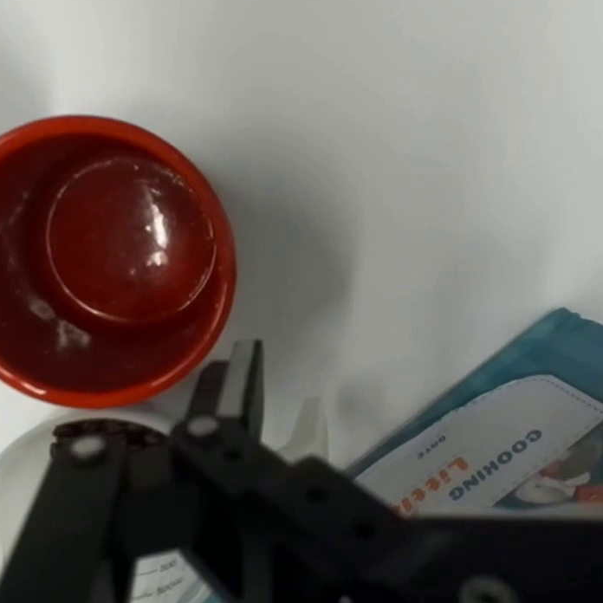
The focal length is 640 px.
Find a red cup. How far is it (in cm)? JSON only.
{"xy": [84, 258], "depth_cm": 27.5}
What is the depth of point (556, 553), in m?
0.089
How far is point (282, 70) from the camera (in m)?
0.281
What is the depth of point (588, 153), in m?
0.299
